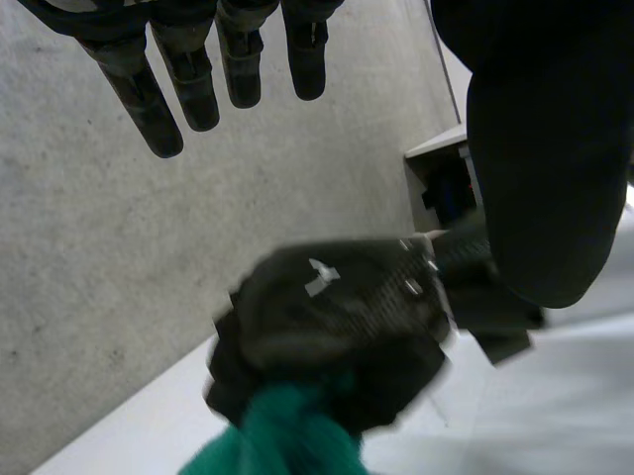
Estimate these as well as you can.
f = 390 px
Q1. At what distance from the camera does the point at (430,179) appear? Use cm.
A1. 188.8 cm

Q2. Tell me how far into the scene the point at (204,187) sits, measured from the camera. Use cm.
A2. 82.6 cm

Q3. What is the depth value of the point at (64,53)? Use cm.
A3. 63.9 cm

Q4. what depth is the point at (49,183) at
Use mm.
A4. 589 mm

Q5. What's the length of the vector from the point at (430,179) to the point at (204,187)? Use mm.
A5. 1335 mm

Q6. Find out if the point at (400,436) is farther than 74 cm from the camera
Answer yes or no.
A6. no

